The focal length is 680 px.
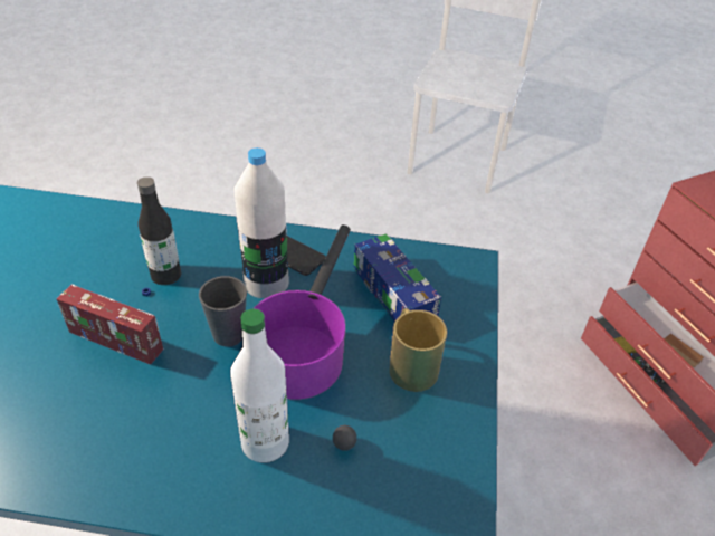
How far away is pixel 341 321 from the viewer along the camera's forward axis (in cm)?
118.4

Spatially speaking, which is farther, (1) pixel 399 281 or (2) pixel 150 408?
(1) pixel 399 281

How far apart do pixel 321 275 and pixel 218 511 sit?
0.44 meters

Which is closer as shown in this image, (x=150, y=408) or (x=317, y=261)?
(x=150, y=408)

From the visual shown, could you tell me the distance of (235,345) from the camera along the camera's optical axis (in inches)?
48.99

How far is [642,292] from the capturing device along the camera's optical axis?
2477 mm

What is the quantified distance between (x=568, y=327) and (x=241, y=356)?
1.90 m

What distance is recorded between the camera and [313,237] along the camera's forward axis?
1.47m

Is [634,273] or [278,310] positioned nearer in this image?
[278,310]

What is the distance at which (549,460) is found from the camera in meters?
2.17

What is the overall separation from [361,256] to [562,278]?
5.427ft

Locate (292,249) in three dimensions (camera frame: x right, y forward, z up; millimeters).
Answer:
(-137, 1424, 39)

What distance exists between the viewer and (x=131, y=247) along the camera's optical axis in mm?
1422

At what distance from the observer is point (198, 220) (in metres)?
1.49

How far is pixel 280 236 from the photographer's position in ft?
4.08

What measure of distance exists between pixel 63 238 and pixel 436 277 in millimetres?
785

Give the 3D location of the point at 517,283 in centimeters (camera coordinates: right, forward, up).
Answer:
(64.9, 274.2, -6.1)

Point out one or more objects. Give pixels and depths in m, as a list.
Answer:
- box (111, 324): 1.168 m
- bottle (156, 236): 1.259 m
- pot (307, 331): 1.271 m
